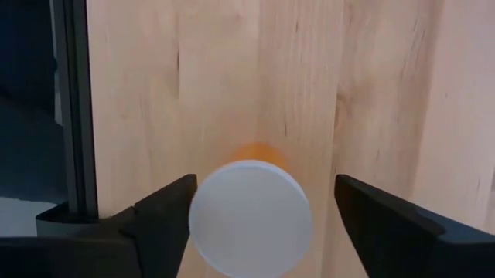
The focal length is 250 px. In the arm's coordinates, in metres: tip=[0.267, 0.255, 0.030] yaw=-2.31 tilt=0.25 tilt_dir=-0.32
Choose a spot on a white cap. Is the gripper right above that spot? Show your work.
White cap: pixel (251, 224)
Going straight down, the gripper lands at: (270, 181)
Offset right in the picture ≈ -0.006 m
Offset up in the picture ≈ -0.005 m
Picture right, in the arm's axes = (cos(yaw), sin(yaw)) = (cos(-2.31), sin(-2.31)) = (-0.674, -0.739)
Picture up, in the arm's axes = (-sin(yaw), cos(yaw)) = (0.739, -0.674)
Move = offset right × picture right + offset up × picture up = -0.006 × (-0.674, -0.739) + (-0.005) × (0.739, -0.674) = (0.000, 0.008) m
Target = tip + move = (0.267, 0.255) + (0.000, 0.008) = (0.267, 0.263) m
Length of the move = √(0.000² + 0.008²) = 0.008 m
Lined up (within 0.02 m)? 0.008 < 0.02, so yes
